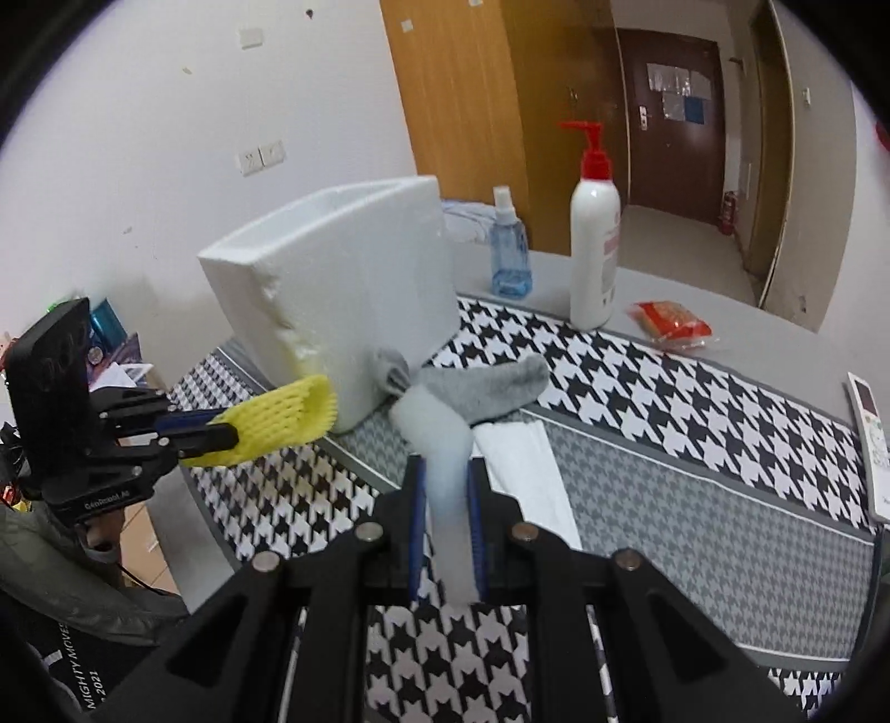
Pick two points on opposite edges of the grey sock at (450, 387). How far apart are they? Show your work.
Actual size ≈ 12.9 cm
Opposite edges: (378, 384), (543, 391)
Size in pixels = √((543 - 378)² + (391 - 384)²) = 165 px
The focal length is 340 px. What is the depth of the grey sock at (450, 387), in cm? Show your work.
Depth = focal length × actual size / size in pixels = 340 × 12.9 / 165 = 26.6 cm
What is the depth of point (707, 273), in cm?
174.2
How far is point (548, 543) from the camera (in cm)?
7.3
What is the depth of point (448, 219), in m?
1.34
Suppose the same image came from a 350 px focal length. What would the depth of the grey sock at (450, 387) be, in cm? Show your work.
Depth = focal length × actual size / size in pixels = 350 × 12.9 / 165 = 27.4 cm
